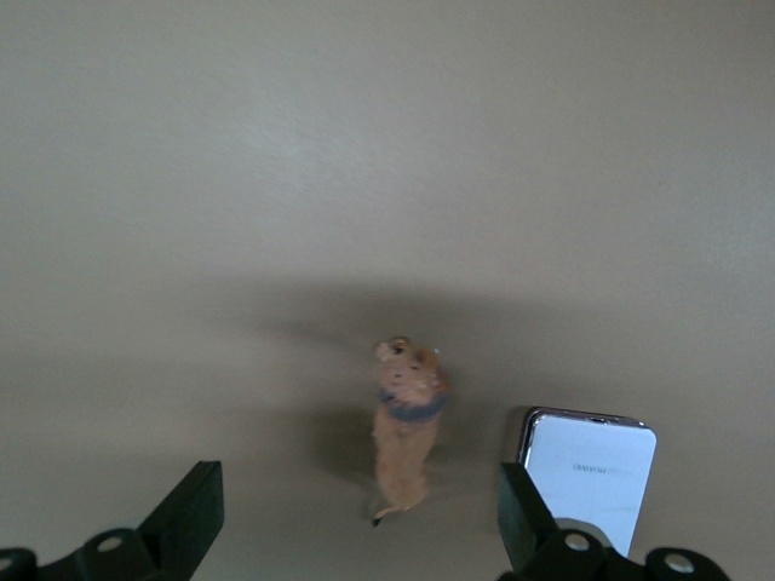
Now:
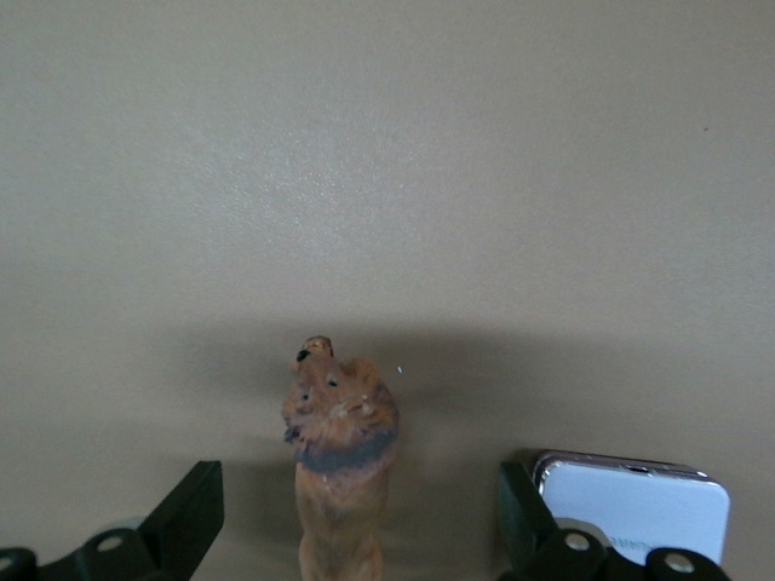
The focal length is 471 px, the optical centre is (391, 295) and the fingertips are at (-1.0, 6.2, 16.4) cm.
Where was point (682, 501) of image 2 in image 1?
[626, 441]
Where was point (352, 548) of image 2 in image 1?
[415, 467]
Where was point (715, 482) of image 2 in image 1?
[648, 429]
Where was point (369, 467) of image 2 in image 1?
[434, 417]
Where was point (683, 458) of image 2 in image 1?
[629, 411]
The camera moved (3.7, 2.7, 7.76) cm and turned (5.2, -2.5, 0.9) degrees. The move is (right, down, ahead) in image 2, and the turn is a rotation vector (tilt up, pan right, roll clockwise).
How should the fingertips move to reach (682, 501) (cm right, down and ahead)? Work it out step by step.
Same point in image 1: (626, 441)
Lens distortion: small
With the camera's turn undone = (626, 441) rotated by (-5.2, 2.5, -0.9) degrees = (663, 489)
Disparity in x = 663 - 682 = -19 px
Pixels from centre = 663 - 391 = 272 px
Depth = (focal length * move right - pixels from centre * move ahead) / disparity = (471 * 3.7 - 272 * 7.76) / (-19) = (1742.7 - 2110.72) / (-19) = -368.02 / (-19) = 19.4 cm
Right of the camera ~ 12.1 cm
Down from the camera ~ 8.6 cm
Offset = (right, down, depth) - fingertips = (12.1, 8.6, 19.4) - (-1.0, 6.2, 16.4) = (13.1, 2.4, 3.0) cm
Is that point where the fingertips would close? no
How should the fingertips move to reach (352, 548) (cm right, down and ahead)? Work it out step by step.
Same point in image 1: (415, 467)
Lens distortion: small
With the camera's turn undone = (415, 467) rotated by (-5.2, 2.5, -0.9) degrees = (440, 517)
Disparity in x = 440 - 352 = 88 px
Pixels from centre = 440 - 391 = 49 px
Depth = (focal length * move right - pixels from centre * move ahead) / disparity = (471 * 3.7 - 49 * 7.76) / 88 = (1742.7 - 380.24) / 88 = 1362.46 / 88 = 15.5 cm
Right of the camera = (x - centre x) * depth / focal length = (352 - 391) * 15.5 / 471 = -1.3 cm
Down from the camera = (y - centre y) * depth / focal length = (548 - 295) * 15.5 / 471 = 8.3 cm
Offset = (right, down, depth) - fingertips = (-1.3, 8.3, 15.5) - (-1.0, 6.2, 16.4) = (-0.3, 2.1, -0.9) cm
Is that point where the fingertips would close? no
